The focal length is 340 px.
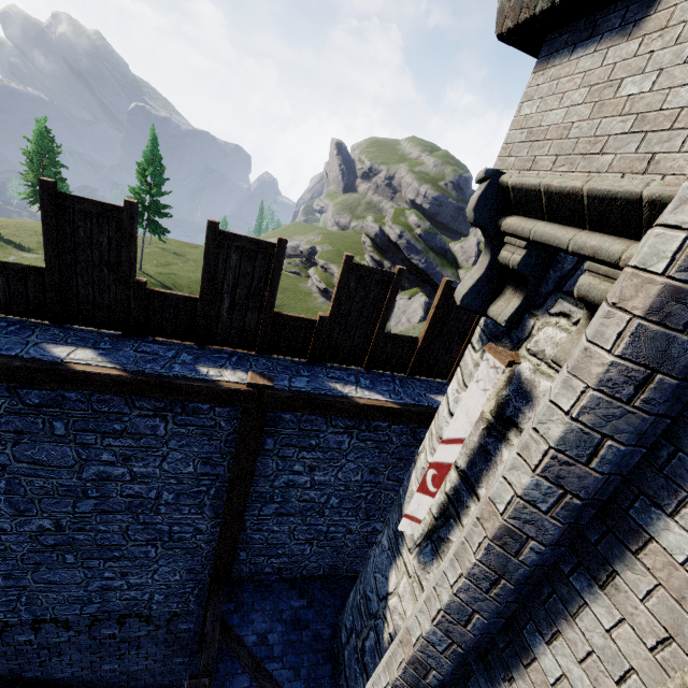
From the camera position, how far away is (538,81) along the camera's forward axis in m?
3.19

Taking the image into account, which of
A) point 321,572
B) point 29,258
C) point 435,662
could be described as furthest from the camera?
point 29,258

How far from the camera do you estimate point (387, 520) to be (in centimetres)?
590

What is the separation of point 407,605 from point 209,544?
4.04 m

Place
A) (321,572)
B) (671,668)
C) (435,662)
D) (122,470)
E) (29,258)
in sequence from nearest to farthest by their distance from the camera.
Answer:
(671,668)
(435,662)
(122,470)
(321,572)
(29,258)

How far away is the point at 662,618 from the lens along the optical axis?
2.08 meters

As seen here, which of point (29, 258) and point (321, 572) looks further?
point (29, 258)

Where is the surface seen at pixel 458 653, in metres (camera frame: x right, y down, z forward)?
(1.05, 2.82, 3.14)

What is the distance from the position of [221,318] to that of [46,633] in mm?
7580

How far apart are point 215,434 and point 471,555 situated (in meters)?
4.10

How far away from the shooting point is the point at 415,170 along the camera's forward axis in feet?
243

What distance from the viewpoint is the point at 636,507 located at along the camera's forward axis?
229cm

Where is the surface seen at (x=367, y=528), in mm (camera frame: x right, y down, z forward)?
(496, 3959, 7387)

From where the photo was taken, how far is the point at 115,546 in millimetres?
6230

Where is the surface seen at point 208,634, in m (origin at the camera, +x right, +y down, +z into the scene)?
(-2.51, 5.38, 6.36)

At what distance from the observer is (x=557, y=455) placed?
7.68 feet

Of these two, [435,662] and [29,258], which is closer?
[435,662]

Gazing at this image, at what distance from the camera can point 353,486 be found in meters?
6.70

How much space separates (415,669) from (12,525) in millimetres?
6462

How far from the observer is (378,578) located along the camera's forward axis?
5543 millimetres

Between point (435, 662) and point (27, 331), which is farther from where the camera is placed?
point (27, 331)

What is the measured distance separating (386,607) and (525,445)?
4.22 m

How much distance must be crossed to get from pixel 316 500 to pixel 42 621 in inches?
234
